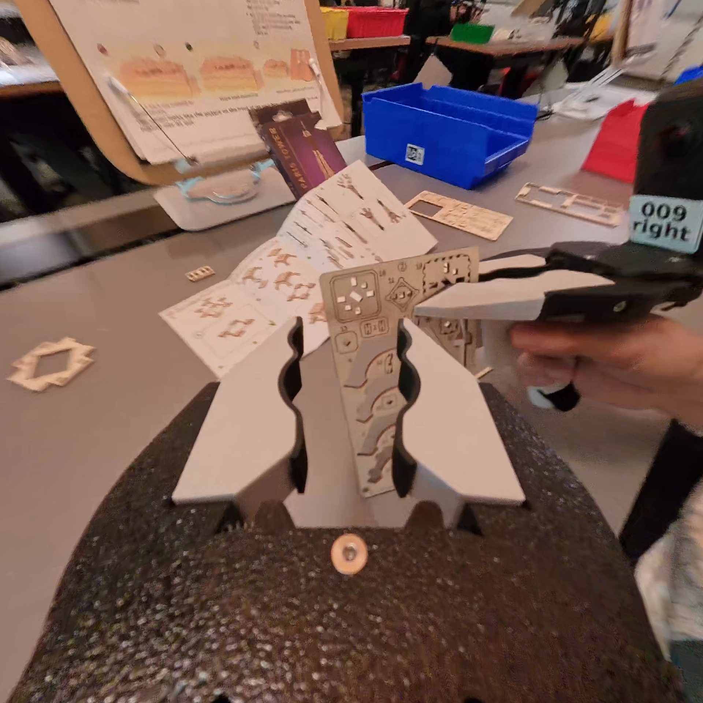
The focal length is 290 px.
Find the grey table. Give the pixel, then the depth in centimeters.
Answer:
(95, 304), 33.9 centimeters

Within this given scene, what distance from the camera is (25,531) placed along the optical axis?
201mm

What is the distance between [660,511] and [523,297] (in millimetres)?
276

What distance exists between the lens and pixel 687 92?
14.1 centimetres

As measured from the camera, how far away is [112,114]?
30.4cm

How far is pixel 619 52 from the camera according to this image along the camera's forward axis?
0.80 m

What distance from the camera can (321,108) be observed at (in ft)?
1.40

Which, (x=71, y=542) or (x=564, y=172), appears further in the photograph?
(x=564, y=172)

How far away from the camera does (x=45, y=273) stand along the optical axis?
1.236ft

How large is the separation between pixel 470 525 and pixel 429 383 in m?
0.04

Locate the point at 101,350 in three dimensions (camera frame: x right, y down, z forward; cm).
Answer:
(-25.3, -0.1, 29.8)

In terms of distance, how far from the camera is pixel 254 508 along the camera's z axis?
6.3 cm

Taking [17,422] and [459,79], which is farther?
[459,79]

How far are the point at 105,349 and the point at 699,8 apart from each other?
6.58m

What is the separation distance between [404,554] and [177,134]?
0.45 metres

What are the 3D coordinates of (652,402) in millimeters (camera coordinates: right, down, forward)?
(206, 35, 202)

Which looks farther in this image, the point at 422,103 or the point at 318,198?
the point at 422,103

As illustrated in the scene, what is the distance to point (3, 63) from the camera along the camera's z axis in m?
1.10
